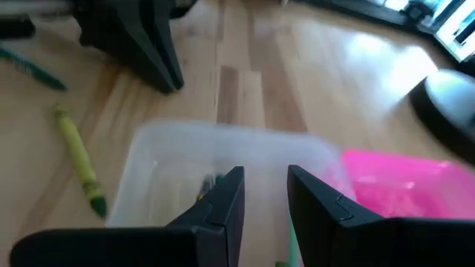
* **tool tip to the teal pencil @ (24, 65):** 8.1 inches
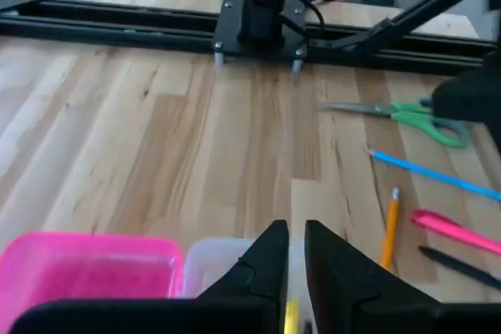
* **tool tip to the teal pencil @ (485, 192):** 13.2 inches
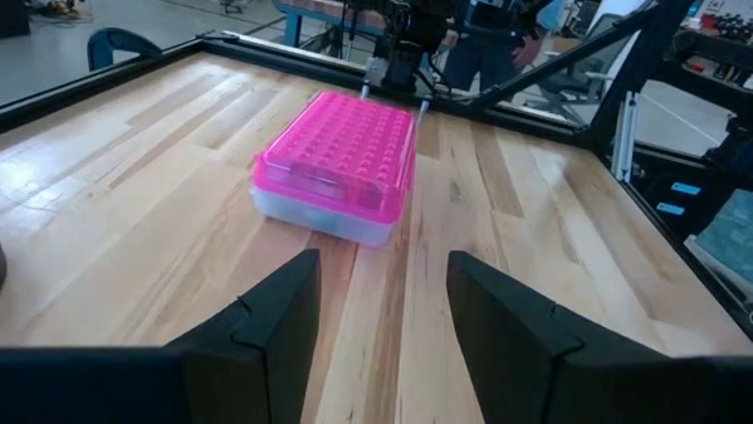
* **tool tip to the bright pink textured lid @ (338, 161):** 9.5 inches
